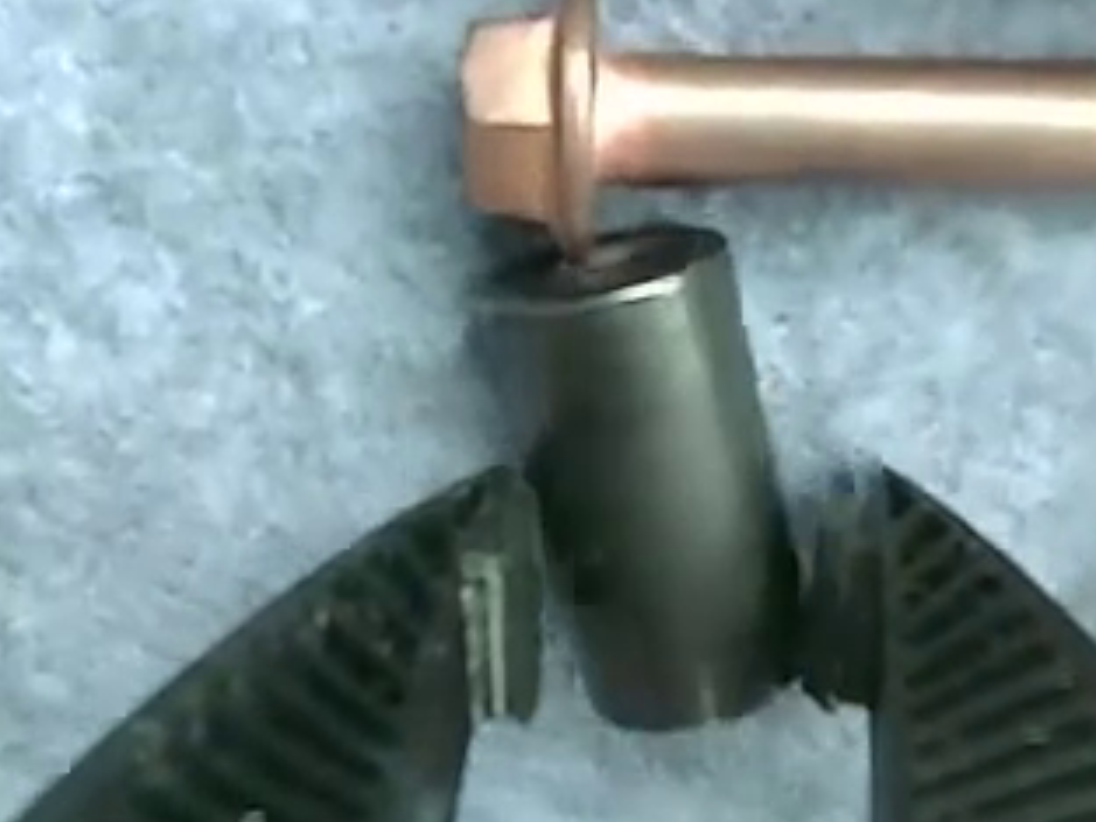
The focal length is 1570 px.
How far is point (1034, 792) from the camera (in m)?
0.09
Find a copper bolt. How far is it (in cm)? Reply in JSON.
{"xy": [982, 127], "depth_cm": 10.8}
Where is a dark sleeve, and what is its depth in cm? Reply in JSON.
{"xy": [639, 421], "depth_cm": 10.5}
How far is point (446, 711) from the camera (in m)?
0.10
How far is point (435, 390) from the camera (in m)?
0.12
